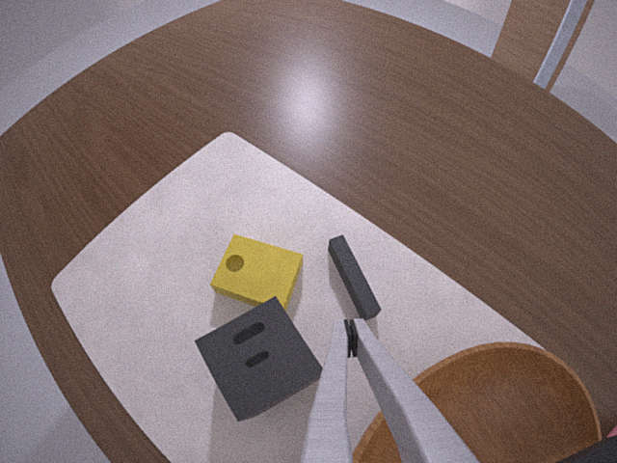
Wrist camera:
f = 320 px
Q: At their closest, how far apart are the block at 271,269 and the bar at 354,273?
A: 30 millimetres
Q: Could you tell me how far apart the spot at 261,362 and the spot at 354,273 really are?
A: 128 millimetres
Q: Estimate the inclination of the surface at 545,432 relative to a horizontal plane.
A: 40 deg
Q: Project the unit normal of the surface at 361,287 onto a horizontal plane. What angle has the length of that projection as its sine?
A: 1 deg
